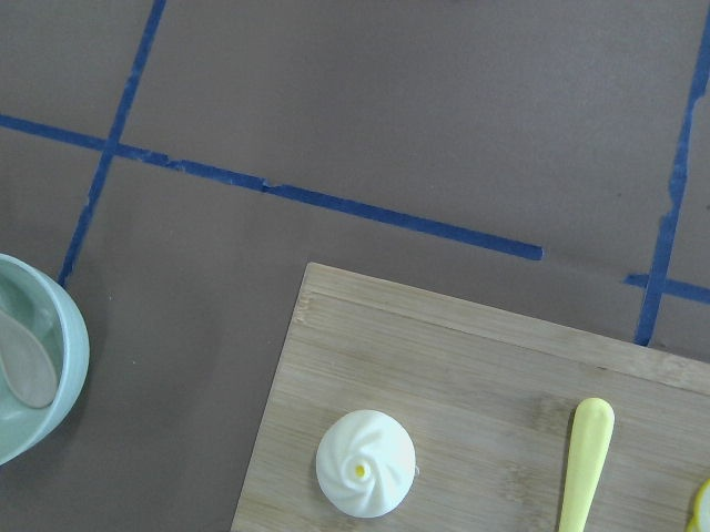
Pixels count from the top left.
Which would the camera see as farther away: the point at (81,80) or the point at (511,330)?
Answer:
Looks like the point at (81,80).
What depth would a depth sensor at the camera report for the point at (394,220)?
Answer:
Somewhere near 354 mm.
what depth is the point at (457,331) at
Answer:
Maybe 324 mm.
camera to the point at (172,419) distance pls
Answer:
351 mm from the camera.
